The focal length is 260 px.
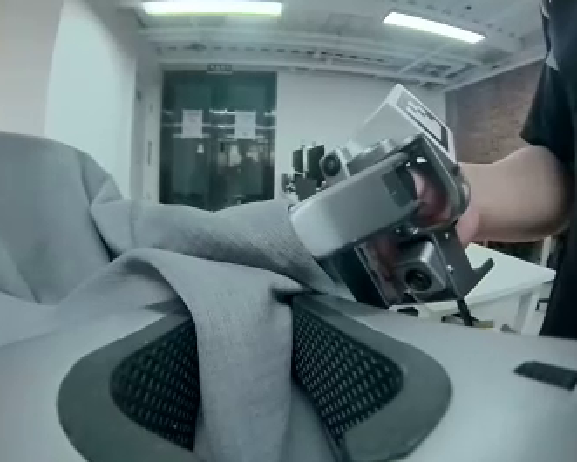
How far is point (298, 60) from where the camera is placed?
3.448 metres

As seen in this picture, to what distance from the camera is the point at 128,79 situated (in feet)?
7.340

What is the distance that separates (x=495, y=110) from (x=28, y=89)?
17.660 ft

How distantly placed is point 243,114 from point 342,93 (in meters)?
1.741

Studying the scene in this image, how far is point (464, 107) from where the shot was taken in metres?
3.732

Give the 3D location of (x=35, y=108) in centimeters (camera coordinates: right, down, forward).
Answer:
(-165.8, -71.4, 114.0)

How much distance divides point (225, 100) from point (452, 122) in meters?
3.943

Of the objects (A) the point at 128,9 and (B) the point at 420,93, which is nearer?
(A) the point at 128,9

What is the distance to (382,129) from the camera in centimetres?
17.6

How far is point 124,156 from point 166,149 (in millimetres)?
1393

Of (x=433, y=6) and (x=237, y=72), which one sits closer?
(x=433, y=6)

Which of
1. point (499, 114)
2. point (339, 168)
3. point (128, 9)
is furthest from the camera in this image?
point (499, 114)

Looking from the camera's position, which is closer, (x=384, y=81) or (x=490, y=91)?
(x=490, y=91)

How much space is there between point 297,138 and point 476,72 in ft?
10.249

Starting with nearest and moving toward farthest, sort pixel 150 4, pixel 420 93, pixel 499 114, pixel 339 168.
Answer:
pixel 339 168 → pixel 150 4 → pixel 499 114 → pixel 420 93

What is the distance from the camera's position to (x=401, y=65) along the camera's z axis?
3.583m

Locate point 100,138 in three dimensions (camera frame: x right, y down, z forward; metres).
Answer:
(-1.704, -0.771, 1.923)

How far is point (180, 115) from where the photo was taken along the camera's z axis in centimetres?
367.7

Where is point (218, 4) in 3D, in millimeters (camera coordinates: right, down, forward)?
(-521, -1775, 1542)

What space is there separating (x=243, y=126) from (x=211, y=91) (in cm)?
77.8

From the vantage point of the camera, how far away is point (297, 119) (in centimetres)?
401.9

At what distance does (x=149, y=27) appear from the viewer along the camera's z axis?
229.3cm

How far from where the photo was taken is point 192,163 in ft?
12.829
